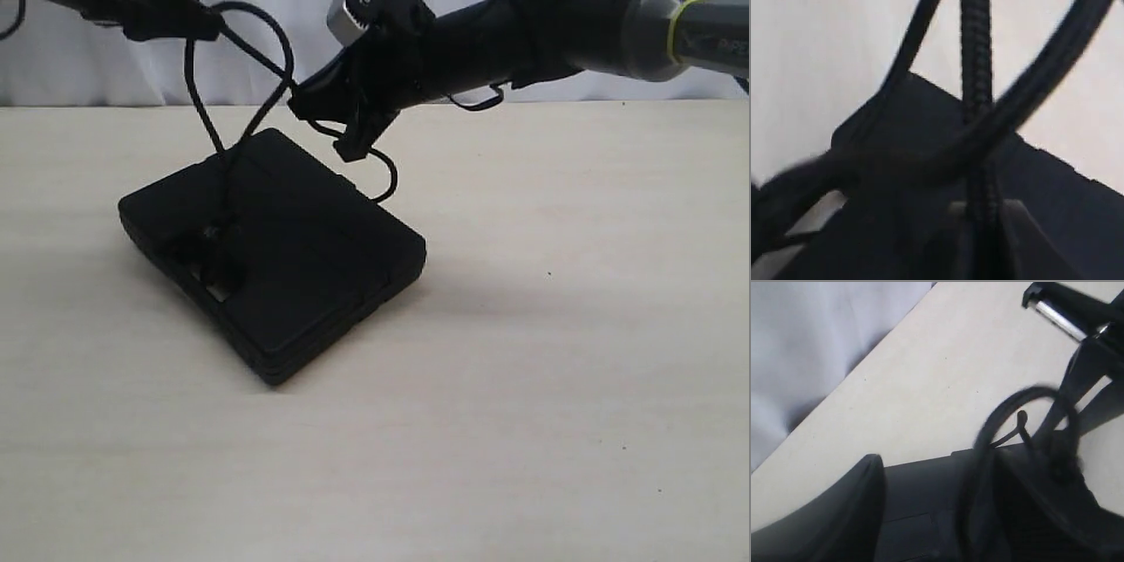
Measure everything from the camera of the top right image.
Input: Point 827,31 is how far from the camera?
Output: 45.6 cm
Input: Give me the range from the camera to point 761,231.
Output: 30.8 cm
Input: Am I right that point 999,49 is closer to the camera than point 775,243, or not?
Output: No
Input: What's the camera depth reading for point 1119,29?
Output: 50.5 cm
